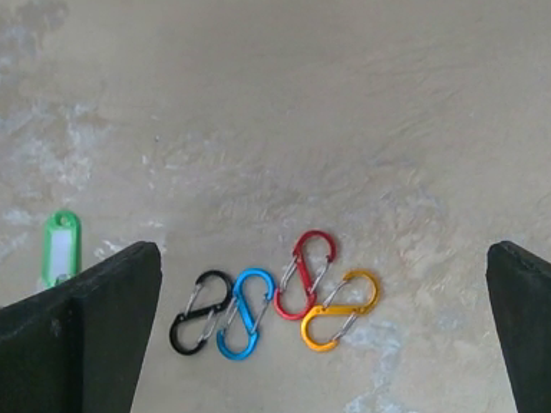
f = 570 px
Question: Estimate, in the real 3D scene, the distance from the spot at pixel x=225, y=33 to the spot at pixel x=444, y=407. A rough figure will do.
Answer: 24 centimeters

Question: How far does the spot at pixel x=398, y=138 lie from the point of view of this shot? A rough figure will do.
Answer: 30 centimeters

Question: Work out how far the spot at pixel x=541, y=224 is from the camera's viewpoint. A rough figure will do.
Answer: 28 centimeters

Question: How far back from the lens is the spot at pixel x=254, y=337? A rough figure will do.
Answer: 31 centimeters

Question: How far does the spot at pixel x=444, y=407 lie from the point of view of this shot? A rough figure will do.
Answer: 29 centimeters

